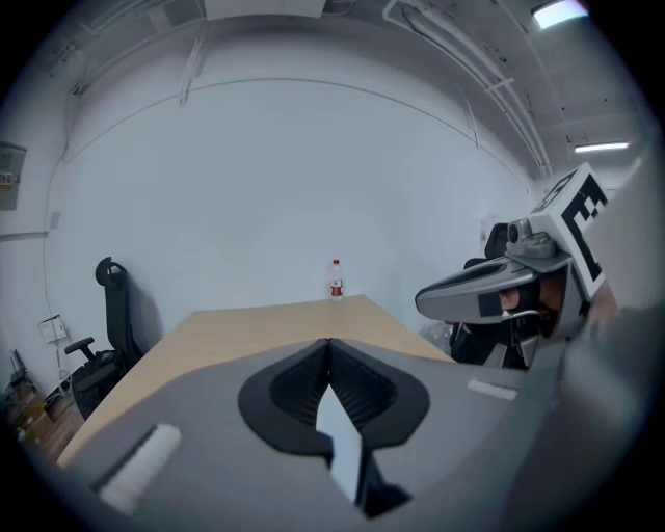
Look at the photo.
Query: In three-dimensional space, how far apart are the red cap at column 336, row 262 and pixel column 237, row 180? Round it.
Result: 0.67 m
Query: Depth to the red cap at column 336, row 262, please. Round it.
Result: 0.84 m
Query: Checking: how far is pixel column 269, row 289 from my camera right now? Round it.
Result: 0.80 m
